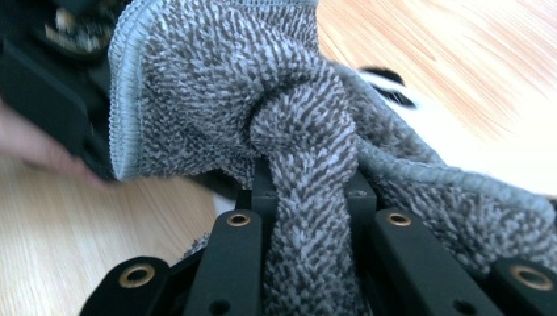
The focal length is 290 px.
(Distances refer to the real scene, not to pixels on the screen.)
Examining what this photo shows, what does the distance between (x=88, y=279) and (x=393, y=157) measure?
0.663ft

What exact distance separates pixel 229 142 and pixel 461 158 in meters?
0.206

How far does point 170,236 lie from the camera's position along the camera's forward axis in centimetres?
19.7

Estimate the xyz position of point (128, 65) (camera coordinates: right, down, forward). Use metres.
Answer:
(-0.042, -0.026, 0.079)

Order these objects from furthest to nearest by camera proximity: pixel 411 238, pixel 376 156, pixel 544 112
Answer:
pixel 544 112, pixel 376 156, pixel 411 238

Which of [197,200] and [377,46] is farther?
[377,46]

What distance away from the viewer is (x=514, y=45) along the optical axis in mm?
272

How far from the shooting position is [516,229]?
0.072 m

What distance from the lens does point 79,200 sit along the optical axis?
206 millimetres

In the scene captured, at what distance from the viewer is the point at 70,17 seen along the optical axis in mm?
104

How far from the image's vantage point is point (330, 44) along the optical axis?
0.270m

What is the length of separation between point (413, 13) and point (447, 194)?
275mm

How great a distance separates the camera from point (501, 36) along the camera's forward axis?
0.909 ft

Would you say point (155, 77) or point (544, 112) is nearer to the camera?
point (155, 77)

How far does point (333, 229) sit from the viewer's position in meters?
0.072

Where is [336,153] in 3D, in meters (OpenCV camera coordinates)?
(0.017, -0.001, 0.080)

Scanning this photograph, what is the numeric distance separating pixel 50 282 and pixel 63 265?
12mm

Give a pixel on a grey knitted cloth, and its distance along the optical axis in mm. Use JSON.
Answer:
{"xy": [296, 119], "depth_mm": 79}
